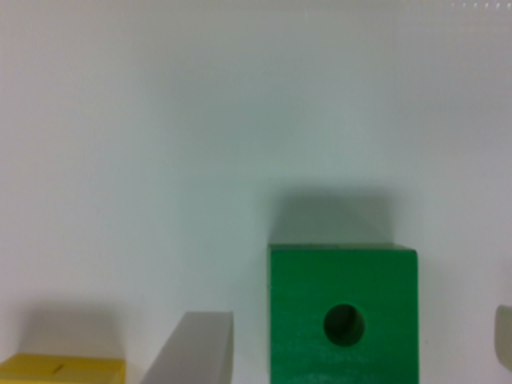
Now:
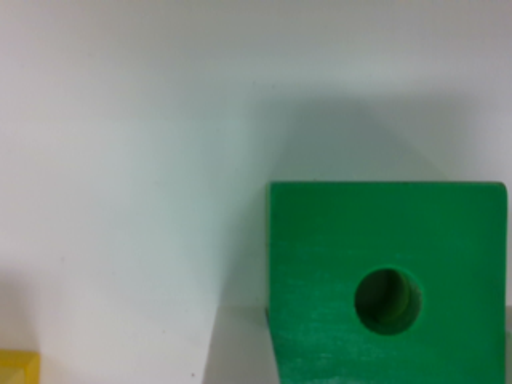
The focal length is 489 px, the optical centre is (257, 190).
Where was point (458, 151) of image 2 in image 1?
[397, 224]
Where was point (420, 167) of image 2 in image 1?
[372, 234]
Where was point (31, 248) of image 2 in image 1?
[119, 291]
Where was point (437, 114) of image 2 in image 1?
[382, 200]
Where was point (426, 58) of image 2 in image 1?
[373, 163]
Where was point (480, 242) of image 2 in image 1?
[401, 288]
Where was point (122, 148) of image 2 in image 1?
[177, 225]
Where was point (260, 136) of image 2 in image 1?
[265, 216]
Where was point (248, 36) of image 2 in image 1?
[257, 152]
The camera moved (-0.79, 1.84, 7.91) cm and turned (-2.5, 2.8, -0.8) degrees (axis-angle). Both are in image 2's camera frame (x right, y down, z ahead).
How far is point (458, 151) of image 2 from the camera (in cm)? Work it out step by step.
Same point in image 1: (397, 224)
Lens distortion: small
Without the rotation = (397, 224) rotated by (2.5, -2.8, 0.8) degrees = (371, 204)
Disparity in x = 371 - 458 = -87 px
Pixels from centre = 371 - 257 = 114 px
Depth = (focal length * move right - pixels from centre * move ahead) / disparity = (489 * (-0.79) - 114 * 7.91) / (-87) = (-386.31 - 901.74) / (-87) = -1288.05 / (-87) = 14.8 cm
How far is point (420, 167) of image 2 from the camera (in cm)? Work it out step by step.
Same point in image 1: (372, 234)
Lens distortion: small
Without the rotation = (372, 234) rotated by (2.5, -2.8, 0.8) degrees = (346, 214)
Disparity in x = 346 - 420 = -74 px
Pixels from centre = 346 - 257 = 89 px
Depth = (focal length * move right - pixels from centre * move ahead) / disparity = (489 * (-0.79) - 89 * 7.91) / (-74) = (-386.31 - 703.99) / (-74) = -1090.3 / (-74) = 14.7 cm
